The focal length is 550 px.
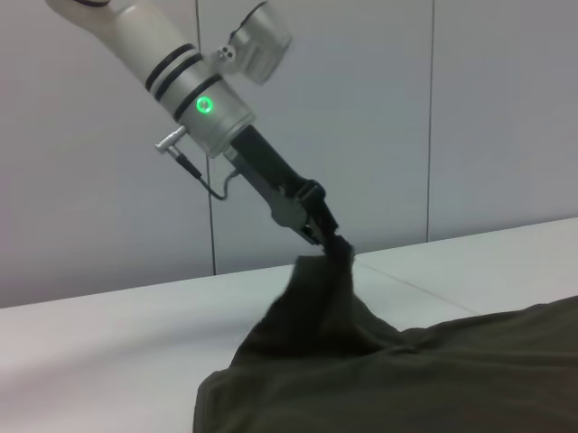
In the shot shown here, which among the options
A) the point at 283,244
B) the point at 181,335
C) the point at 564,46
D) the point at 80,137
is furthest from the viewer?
the point at 564,46

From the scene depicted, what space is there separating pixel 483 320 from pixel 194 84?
0.395 metres

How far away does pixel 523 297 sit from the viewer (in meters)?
0.690

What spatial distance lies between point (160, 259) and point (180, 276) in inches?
1.65

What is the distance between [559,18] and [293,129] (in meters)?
0.564

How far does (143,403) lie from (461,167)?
0.745 m

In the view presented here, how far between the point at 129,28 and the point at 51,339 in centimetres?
34.6

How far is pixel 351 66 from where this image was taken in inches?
35.05

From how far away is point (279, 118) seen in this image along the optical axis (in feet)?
2.833

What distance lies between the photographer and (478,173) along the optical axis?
1035 mm

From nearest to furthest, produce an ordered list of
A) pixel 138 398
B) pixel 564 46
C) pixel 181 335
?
pixel 138 398, pixel 181 335, pixel 564 46

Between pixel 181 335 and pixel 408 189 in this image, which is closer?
pixel 181 335

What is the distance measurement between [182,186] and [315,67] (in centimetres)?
28.1

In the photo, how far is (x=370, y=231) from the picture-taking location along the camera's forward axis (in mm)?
972

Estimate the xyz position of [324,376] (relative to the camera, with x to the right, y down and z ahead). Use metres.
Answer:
(0.026, 0.140, 0.483)

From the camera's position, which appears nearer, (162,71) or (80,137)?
(162,71)

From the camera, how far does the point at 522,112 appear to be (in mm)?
1039

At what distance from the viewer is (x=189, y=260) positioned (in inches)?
33.62

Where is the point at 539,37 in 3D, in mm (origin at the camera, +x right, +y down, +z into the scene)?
(451, -332, 1016)

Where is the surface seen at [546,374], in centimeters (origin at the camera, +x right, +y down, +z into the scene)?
(22.3, 13.9, 48.8)

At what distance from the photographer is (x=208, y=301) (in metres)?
0.711

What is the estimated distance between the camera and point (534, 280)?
0.753m

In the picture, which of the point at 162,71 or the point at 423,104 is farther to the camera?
the point at 423,104
